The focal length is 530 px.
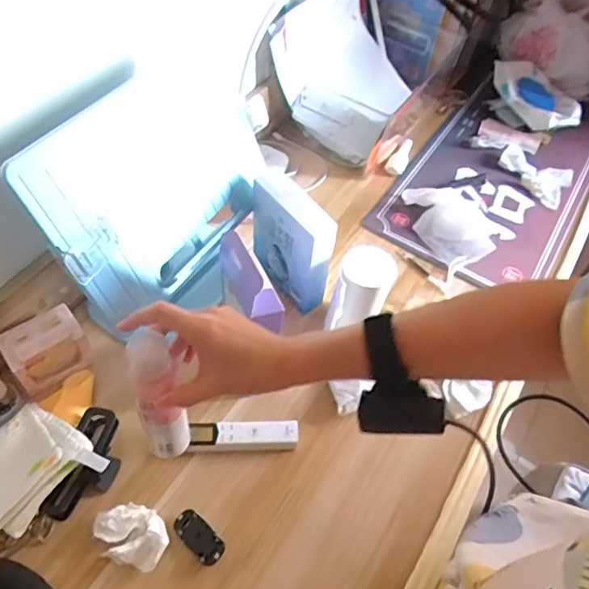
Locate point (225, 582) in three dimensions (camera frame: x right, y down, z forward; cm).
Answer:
(-7.5, 30.9, 57.2)

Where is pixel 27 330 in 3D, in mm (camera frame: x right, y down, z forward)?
(-325, 43, 647)

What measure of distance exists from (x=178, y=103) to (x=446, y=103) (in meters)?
0.72

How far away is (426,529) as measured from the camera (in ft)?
1.94

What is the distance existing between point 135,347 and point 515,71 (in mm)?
1073

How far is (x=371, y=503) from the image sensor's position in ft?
2.02

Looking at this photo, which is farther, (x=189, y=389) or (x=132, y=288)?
(x=132, y=288)

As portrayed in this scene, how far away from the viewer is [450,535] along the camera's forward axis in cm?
61.1

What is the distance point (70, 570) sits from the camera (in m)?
0.56

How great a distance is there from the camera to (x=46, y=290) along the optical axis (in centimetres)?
69.7

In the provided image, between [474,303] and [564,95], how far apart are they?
98.0cm

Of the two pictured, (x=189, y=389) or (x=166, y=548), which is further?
(x=166, y=548)

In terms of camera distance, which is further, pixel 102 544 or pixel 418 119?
pixel 418 119

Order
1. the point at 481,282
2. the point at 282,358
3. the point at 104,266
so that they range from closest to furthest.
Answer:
1. the point at 282,358
2. the point at 104,266
3. the point at 481,282

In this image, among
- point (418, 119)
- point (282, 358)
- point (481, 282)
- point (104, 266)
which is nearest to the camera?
point (282, 358)

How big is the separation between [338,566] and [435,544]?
0.396ft

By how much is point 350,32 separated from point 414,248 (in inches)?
17.82

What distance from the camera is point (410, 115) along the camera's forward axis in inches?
41.71

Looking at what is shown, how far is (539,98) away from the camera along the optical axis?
1129 mm

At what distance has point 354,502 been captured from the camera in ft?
2.03

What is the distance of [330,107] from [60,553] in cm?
76.3

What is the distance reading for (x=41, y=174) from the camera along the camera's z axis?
0.51 metres

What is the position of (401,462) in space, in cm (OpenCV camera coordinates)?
(12.4, 19.6, 62.4)
